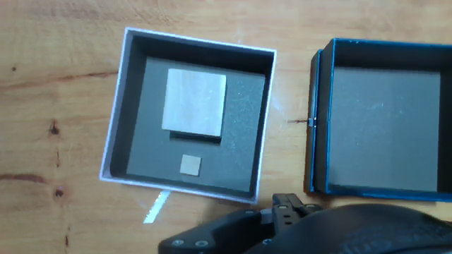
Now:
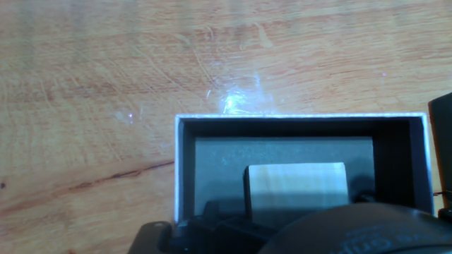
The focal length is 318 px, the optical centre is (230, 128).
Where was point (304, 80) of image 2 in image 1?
[229, 29]
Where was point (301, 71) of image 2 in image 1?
[229, 23]
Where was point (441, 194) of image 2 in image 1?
[305, 122]
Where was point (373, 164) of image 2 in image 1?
[261, 95]
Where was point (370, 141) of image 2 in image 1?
[263, 78]
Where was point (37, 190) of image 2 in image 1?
[37, 76]
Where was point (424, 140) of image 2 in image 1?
[272, 68]
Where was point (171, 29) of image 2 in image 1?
out of view
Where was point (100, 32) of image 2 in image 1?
out of view
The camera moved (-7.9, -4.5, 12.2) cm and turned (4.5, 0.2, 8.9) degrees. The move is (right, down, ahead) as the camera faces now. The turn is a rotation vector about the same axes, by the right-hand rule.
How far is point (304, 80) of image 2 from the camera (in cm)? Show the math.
Match in image 1: (229, 29)
Lens distortion: small
Corrected for the turn = (229, 29) rotated by (-4.5, -0.2, -8.9) degrees = (215, 57)
Parallax in x = 215 - 304 = -89 px
Pixels from centre = 215 - 230 = -15 px
Depth = (focal length × move right - pixels from centre × move ahead) / parallax = (318 × (-7.9) - (-15) × 12.2) / (-89) = (-2512.2 - (-183)) / (-89) = -2329.2 / (-89) = 26.2 cm
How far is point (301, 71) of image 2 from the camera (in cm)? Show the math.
Match in image 1: (229, 23)
Lens distortion: small
Corrected for the turn = (229, 23) rotated by (-4.5, -0.2, -8.9) degrees = (214, 51)
Parallax in x = 214 - 301 = -87 px
Pixels from centre = 214 - 230 = -16 px
Depth = (focal length × move right - pixels from centre × move ahead) / parallax = (318 × (-7.9) - (-16) × 12.2) / (-87) = (-2512.2 - (-195.2)) / (-87) = -2317 / (-87) = 26.6 cm
